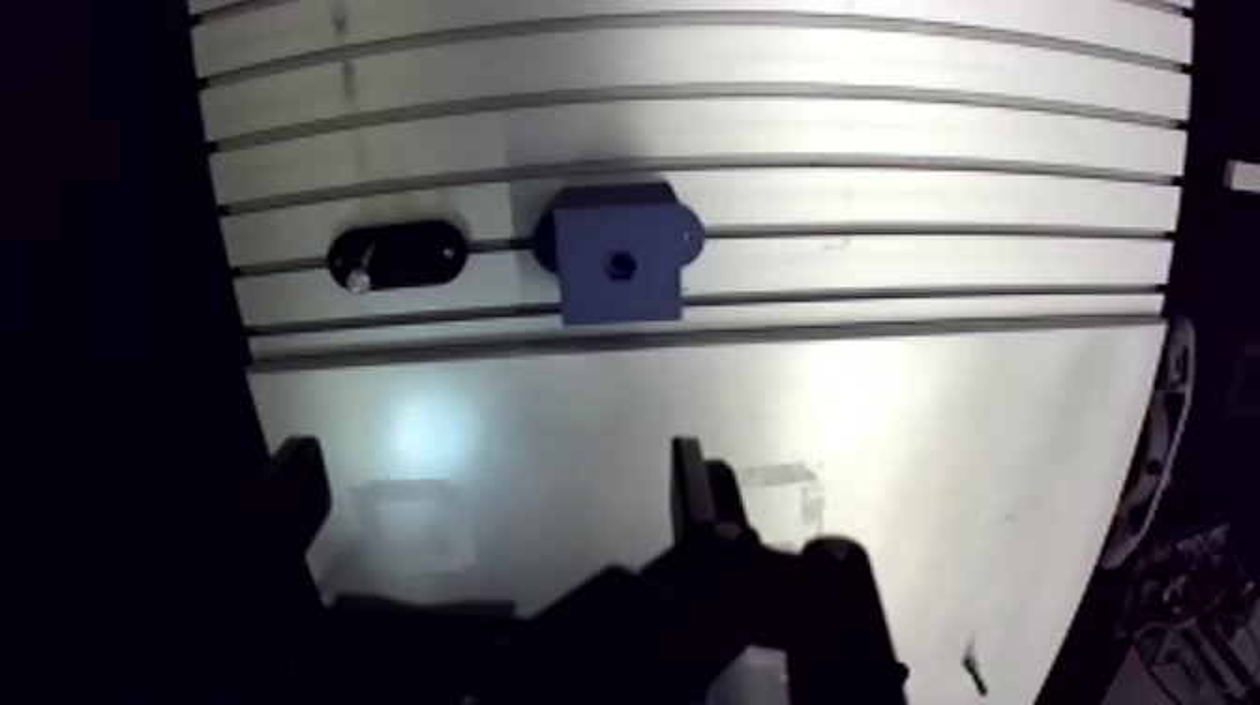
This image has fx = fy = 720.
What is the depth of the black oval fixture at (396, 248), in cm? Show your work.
Real size: about 4.5 cm
Edges: (394, 223), (400, 287)
Size in the image = sqrt((400 - 394)^2 + (287 - 223)^2) = 64 px
Depth = focal length * real size / size in the image = 720 * 4.5 / 64 = 50.6 cm
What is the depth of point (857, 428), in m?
0.55
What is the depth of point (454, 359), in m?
0.52
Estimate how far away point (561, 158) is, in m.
0.47
